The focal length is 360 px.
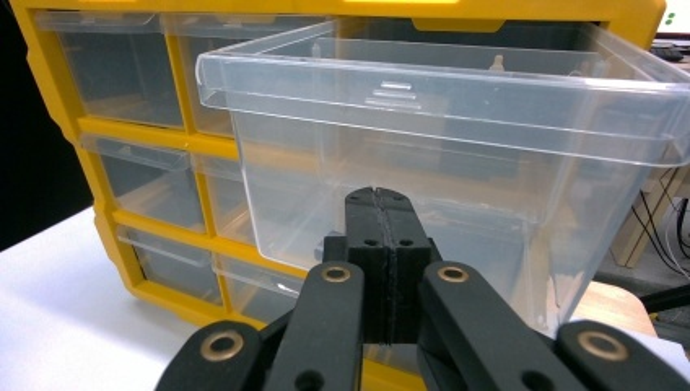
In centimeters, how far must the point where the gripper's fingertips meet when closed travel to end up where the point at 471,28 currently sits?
11.0

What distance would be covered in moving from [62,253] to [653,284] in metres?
1.737

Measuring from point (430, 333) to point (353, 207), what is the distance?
0.157ft

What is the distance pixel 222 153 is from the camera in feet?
0.842

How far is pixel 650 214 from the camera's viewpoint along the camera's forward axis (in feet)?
4.136

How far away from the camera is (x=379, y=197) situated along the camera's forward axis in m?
0.126

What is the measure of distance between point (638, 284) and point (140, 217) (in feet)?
5.325

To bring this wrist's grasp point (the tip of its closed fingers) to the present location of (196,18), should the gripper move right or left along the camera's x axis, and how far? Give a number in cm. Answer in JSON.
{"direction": "left", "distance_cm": 9.8}

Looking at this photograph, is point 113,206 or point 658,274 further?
point 658,274

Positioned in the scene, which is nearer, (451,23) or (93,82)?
(451,23)

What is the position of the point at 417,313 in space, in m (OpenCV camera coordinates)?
(0.018, 0.029, 0.087)

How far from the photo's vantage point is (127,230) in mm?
348

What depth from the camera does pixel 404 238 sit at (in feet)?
0.289

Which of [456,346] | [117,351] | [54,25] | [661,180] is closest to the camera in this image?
[456,346]

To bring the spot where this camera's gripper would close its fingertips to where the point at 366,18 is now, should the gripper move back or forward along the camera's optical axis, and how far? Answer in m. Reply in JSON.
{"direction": "forward", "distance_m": 0.072}

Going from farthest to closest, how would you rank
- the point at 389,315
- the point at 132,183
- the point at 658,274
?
the point at 658,274, the point at 132,183, the point at 389,315

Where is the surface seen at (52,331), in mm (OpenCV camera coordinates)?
(-305, 142, 367)

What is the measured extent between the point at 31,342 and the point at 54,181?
1.210 m

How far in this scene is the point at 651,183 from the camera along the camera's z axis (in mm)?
1216

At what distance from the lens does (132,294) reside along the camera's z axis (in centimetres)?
39.2

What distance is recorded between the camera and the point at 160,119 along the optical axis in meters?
0.274

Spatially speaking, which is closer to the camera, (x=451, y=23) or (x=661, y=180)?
(x=451, y=23)

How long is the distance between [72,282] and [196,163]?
1.002 ft

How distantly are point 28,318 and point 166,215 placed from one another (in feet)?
0.733

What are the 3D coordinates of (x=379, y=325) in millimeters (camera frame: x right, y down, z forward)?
(9, 33, 89)

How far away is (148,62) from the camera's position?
0.825ft

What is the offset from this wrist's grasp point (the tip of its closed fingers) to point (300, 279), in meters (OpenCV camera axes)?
(-0.044, 0.061, 0.172)
